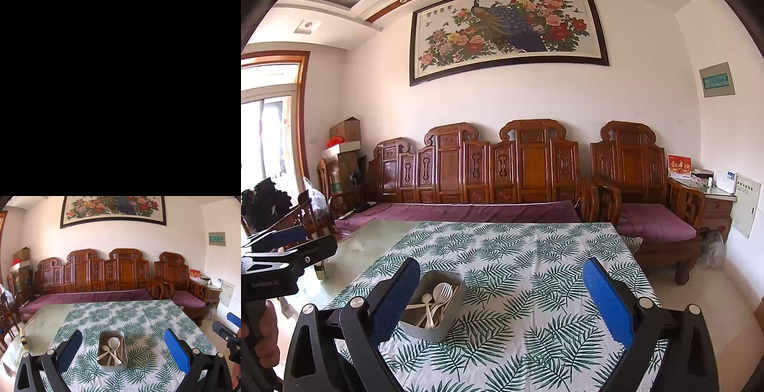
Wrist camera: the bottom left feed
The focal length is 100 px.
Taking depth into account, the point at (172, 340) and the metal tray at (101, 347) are 0.43 m apart.
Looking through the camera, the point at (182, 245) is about 1.46 m away.
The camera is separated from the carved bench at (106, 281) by 1.54 m.
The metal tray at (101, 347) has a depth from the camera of 0.44 m.
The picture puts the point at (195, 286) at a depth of 1.37 m.
